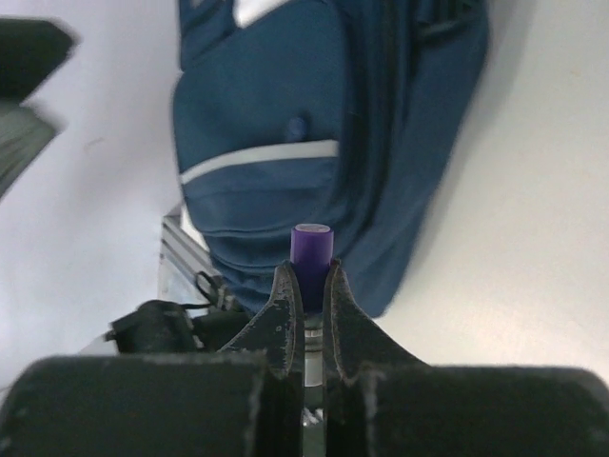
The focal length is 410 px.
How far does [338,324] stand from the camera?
0.298 ft

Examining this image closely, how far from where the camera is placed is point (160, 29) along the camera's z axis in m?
0.61

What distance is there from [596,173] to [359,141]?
0.13 metres

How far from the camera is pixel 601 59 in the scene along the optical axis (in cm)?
20.6

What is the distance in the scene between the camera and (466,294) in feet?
0.91

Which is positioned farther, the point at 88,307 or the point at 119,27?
the point at 88,307

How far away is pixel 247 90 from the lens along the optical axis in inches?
12.10

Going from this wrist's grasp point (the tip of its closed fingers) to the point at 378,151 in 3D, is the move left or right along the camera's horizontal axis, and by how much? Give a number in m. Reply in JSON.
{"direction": "right", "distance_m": 0.039}

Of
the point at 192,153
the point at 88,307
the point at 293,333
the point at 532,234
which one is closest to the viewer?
the point at 293,333

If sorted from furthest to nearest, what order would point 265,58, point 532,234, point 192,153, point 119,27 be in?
point 119,27 > point 192,153 > point 265,58 > point 532,234

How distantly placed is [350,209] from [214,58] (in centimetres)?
19.3

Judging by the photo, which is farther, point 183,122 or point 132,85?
point 132,85

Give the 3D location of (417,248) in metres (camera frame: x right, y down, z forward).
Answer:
(0.086, 0.016, 0.308)

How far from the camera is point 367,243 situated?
0.27 m

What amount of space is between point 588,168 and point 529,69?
0.07m

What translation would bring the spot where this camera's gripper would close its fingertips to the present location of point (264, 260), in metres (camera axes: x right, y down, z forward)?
(-0.036, 0.008, 0.174)

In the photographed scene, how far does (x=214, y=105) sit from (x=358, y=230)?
0.17 metres

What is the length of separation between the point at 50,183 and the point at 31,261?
0.13 meters

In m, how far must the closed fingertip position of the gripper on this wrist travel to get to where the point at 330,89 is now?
0.14

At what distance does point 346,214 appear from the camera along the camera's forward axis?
26.0 centimetres

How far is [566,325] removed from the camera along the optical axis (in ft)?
0.75

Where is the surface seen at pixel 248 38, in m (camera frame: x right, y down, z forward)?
(-0.041, -0.142, 0.308)

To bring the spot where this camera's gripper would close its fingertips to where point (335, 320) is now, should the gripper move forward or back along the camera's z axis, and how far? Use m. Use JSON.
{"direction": "back", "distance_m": 0.056}

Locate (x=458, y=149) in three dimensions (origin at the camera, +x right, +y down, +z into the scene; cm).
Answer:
(10.5, -5.4, 27.5)

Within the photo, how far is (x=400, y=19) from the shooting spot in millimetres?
231

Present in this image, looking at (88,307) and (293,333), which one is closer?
(293,333)

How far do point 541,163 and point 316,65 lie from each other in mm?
145
